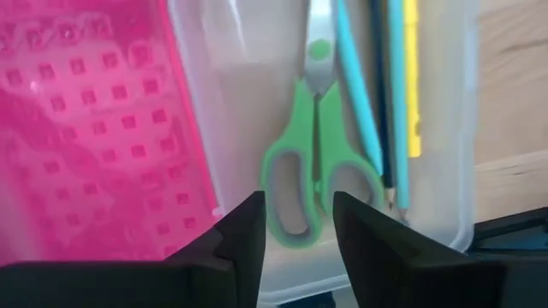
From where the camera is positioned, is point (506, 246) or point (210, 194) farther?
point (506, 246)

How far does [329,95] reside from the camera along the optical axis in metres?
0.15

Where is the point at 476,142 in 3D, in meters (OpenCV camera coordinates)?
(0.130, -0.009, 0.179)

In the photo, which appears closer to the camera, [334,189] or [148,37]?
[148,37]

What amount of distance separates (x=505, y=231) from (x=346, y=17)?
188mm

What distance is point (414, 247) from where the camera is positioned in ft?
0.20

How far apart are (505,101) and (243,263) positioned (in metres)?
0.20

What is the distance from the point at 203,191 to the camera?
163mm

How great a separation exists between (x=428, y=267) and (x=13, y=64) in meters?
0.19

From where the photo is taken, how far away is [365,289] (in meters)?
0.08

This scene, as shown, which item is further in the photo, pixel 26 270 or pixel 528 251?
pixel 528 251

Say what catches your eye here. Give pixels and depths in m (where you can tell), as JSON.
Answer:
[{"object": "clear box", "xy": [449, 171]}, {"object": "green-handled scissors", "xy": [332, 137], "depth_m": 0.155}]

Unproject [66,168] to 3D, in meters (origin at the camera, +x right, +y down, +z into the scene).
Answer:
(-0.110, 0.006, 0.144)

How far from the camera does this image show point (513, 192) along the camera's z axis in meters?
0.19

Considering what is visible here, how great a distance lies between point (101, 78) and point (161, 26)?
0.04 metres

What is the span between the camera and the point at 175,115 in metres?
0.15

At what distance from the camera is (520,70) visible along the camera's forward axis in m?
0.17

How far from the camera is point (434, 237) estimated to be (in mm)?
194
